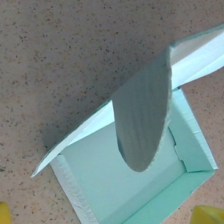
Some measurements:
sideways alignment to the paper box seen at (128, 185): Right by 30 mm
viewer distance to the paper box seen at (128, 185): 253 mm
